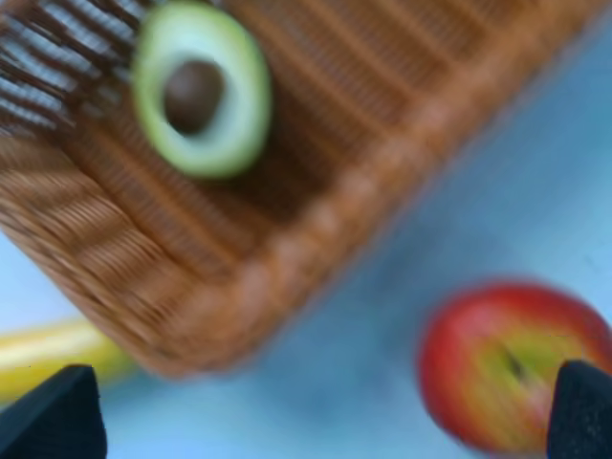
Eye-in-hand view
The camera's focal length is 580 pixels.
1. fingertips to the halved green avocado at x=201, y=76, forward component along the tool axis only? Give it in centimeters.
17.9 centimeters
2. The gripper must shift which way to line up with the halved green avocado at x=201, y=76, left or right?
Left
